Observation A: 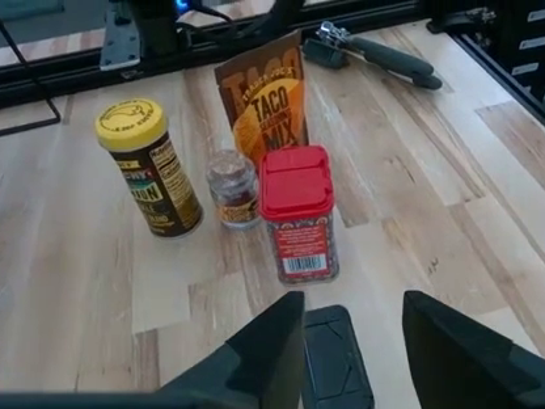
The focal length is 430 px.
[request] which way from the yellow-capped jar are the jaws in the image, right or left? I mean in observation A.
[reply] Right.
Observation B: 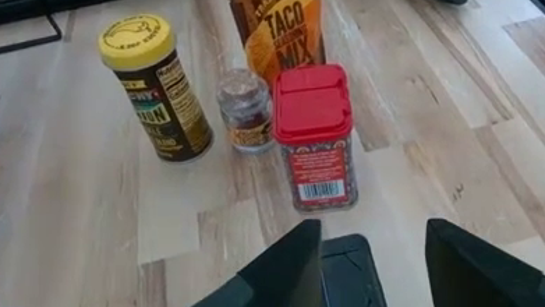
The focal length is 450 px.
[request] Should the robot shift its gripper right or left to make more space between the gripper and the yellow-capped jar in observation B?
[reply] Right.
